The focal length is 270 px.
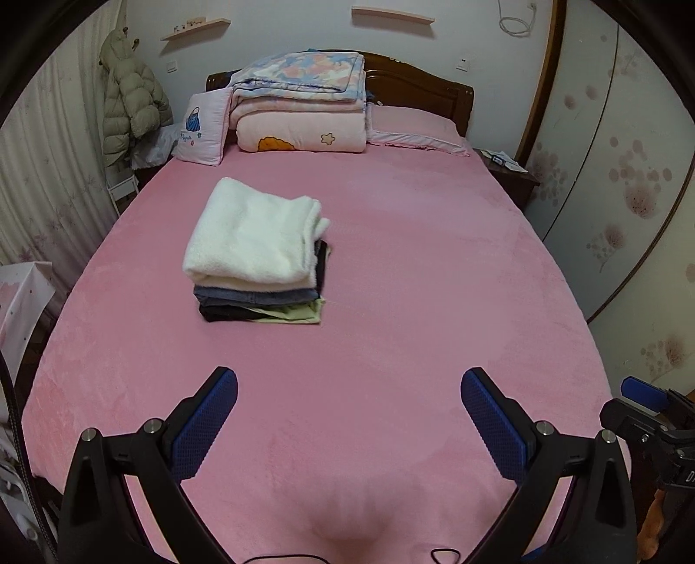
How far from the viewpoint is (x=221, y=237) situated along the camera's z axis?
1.525ft

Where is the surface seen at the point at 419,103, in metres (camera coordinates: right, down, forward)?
(0.466, -1.206, 1.326)

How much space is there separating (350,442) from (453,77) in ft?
6.461

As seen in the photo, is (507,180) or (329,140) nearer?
(329,140)

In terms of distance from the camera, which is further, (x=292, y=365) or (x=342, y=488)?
(x=292, y=365)

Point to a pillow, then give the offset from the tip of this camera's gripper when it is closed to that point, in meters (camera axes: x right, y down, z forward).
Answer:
[417, 130], offset (0.401, -0.945, 1.114)

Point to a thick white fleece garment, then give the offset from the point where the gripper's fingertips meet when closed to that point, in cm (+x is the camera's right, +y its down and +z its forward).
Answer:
(252, 234), offset (-18.9, -15.5, 38.0)

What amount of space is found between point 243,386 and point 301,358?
12.5cm

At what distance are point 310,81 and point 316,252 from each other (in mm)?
876

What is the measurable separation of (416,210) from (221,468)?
893 millimetres

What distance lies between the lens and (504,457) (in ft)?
0.202

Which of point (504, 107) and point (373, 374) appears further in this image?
point (504, 107)

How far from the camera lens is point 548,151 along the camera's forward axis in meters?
1.298

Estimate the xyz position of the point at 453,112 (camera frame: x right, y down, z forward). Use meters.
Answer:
(0.708, -1.194, 1.341)

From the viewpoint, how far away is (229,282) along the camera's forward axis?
466 millimetres

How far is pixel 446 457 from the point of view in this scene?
365 millimetres

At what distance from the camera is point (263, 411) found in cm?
41.6

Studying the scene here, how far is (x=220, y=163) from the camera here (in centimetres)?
102.5

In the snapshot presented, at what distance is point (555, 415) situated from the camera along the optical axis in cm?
40.2

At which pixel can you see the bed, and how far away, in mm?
(435,278), 655 mm
